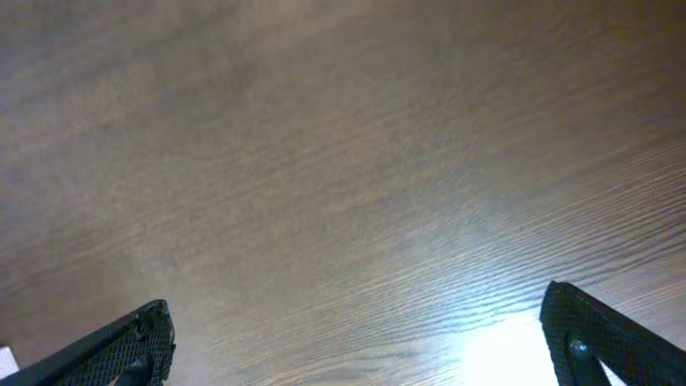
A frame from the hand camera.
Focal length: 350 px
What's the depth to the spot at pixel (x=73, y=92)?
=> It's 279 mm away.
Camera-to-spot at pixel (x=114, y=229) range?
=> Maybe 283 mm.
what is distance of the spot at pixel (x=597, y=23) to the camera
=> Approximately 276 mm.
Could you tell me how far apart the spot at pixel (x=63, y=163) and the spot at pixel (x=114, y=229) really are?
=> Roughly 68 mm in a straight line.
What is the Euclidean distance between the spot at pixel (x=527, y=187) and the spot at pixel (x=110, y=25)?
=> Close to 361 mm.
